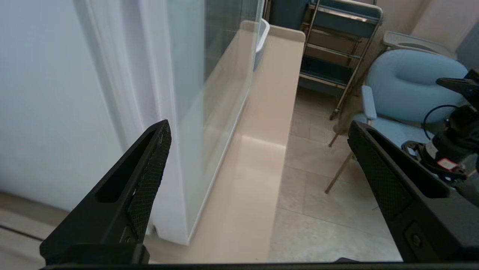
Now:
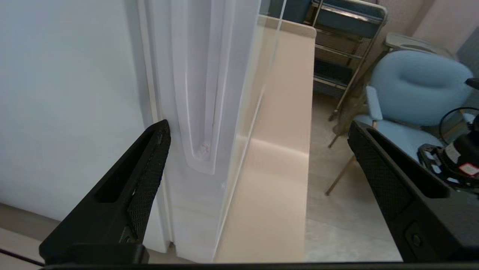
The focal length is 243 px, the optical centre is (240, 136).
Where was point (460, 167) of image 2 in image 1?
[438, 162]
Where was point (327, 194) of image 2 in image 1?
[326, 192]
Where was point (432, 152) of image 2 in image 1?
[414, 148]
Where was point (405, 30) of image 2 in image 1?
[404, 29]
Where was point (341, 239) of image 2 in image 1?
[339, 236]
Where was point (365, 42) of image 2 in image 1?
[364, 42]
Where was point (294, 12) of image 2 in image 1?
[292, 13]
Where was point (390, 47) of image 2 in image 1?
[388, 46]
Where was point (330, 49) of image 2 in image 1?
[330, 50]
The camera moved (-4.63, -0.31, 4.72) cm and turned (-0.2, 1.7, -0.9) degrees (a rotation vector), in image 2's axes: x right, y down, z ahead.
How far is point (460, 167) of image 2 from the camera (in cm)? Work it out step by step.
Same point in image 1: (438, 162)
Lens distortion: small
Without the rotation = (438, 162) rotated by (0.2, -1.7, 0.9) degrees = (426, 164)
Disparity in x = 426 - 460 = -34 px
Pixels from centre = 426 - 240 = 186 px
Depth = (focal length * move right - pixels from centre * move ahead) / disparity = (243 * (-4.63) - 186 * 4.72) / (-34) = (-1125.09 - 877.92) / (-34) = -2003.01 / (-34) = 58.9 cm
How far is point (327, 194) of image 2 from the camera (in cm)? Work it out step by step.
Same point in image 1: (326, 192)
Lens distortion: small
Without the rotation = (326, 192) rotated by (0.2, -1.7, 0.9) degrees = (317, 192)
Disparity in x = 317 - 327 = -10 px
Pixels from centre = 317 - 240 = 77 px
Depth = (focal length * move right - pixels from centre * move ahead) / disparity = (243 * (-4.63) - 77 * 4.72) / (-10) = (-1125.09 - 363.44) / (-10) = -1488.53 / (-10) = 148.9 cm
